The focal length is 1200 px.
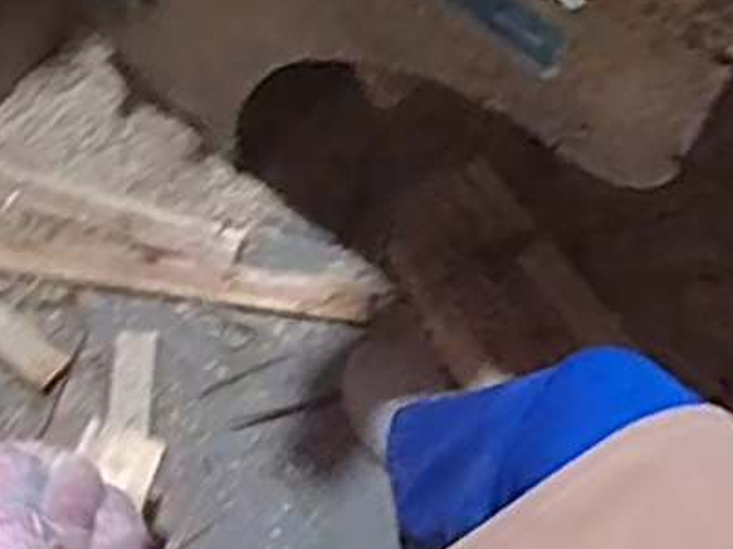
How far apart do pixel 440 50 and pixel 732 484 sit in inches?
13.91

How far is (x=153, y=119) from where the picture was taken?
4.159 feet

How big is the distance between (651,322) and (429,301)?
21.7 centimetres

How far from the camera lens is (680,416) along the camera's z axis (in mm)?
670

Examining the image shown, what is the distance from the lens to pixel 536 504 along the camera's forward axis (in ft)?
2.177

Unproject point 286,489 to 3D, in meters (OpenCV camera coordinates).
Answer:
(-0.075, 0.202, 1.109)

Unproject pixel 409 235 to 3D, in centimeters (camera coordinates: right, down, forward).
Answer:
(4.2, -3.9, 123.7)

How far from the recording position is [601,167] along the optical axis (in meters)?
0.810

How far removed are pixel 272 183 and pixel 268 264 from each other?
3.75 inches

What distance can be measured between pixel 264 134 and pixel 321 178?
0.240ft

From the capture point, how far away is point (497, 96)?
833mm

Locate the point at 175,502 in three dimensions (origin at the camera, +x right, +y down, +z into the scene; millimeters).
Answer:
(-179, 213, 1097)

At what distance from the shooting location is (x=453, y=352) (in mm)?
1176

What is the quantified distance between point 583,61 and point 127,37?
564 millimetres

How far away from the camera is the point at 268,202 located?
1.248 m

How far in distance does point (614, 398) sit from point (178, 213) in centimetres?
62.6

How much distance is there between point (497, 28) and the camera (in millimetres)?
792

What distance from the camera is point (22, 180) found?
1223 millimetres
